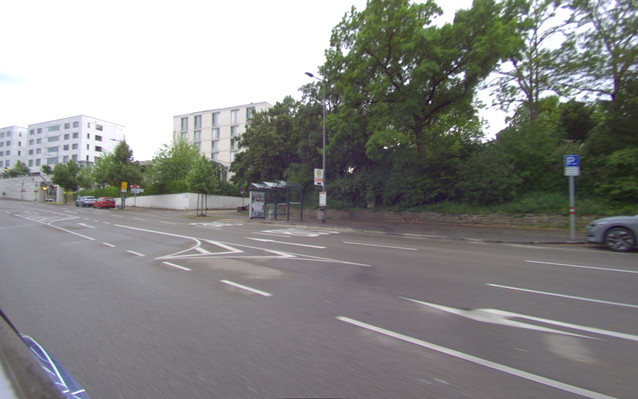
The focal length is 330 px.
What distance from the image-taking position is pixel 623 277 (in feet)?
20.6

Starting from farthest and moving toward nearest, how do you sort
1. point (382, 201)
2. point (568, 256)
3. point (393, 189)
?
point (382, 201)
point (393, 189)
point (568, 256)

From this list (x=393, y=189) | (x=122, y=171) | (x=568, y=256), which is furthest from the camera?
(x=122, y=171)

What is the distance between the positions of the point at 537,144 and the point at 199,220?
24.5 m

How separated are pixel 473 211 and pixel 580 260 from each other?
38.5ft

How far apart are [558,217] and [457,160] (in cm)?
635

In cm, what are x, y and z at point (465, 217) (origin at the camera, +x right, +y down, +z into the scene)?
(903, 110, 1977)

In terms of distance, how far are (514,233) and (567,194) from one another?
6.36 meters

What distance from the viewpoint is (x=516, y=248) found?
34.6 feet

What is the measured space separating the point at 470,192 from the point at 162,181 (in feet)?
137

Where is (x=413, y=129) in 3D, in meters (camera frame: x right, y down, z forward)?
(9.11, -6.06, 30.25)

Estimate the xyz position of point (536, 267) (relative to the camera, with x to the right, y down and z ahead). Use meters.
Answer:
(5.02, 1.52, 7.49)

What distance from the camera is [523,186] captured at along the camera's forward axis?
1975cm

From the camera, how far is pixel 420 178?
2198 cm

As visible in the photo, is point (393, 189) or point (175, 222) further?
point (175, 222)

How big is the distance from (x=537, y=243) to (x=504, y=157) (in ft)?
28.3

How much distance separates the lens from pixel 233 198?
51990 mm

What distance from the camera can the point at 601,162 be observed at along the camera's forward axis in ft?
54.8

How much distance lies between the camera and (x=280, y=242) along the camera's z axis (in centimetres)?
1292

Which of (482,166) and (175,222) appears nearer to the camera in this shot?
(482,166)

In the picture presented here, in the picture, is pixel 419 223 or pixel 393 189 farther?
pixel 393 189

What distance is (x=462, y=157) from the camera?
23.4 m

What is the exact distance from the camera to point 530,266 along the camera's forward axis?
7.57m
